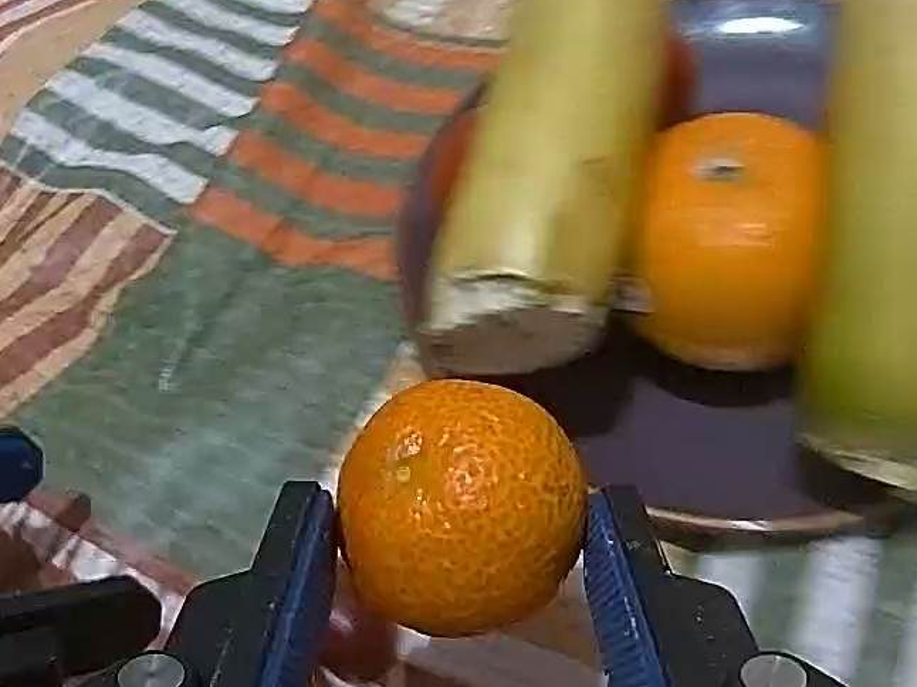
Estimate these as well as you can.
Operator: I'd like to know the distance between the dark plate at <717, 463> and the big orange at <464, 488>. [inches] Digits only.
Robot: 3.6
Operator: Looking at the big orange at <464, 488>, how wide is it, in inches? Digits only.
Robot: 1.3
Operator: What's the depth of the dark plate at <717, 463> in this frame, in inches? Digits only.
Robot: 7.2
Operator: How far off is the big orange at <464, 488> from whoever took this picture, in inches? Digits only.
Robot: 4.5
